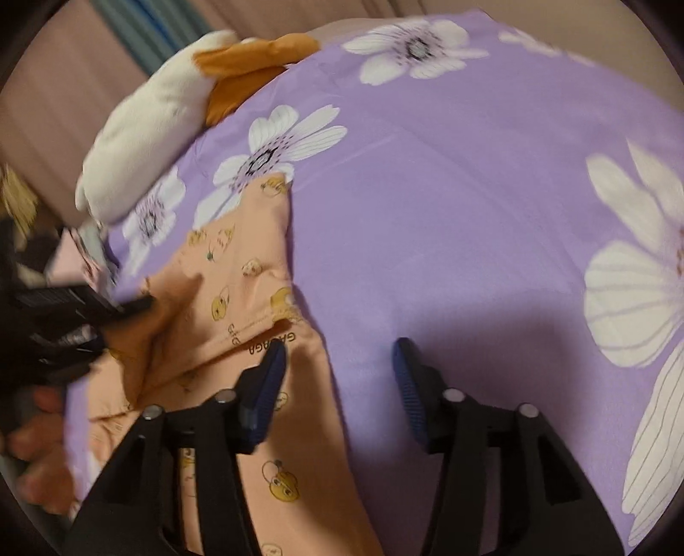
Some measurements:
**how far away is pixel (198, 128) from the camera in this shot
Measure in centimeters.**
Approx. 35.9 centimeters

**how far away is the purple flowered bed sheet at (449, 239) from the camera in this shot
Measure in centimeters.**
Approx. 12.6 centimeters

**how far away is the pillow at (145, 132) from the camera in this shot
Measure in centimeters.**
Approx. 29.9 centimeters

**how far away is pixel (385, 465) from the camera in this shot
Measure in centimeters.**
Approx. 8.5 centimeters

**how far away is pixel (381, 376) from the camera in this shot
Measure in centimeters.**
Approx. 10.6 centimeters

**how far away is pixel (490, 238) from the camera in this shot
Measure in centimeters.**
Approx. 11.5 centimeters

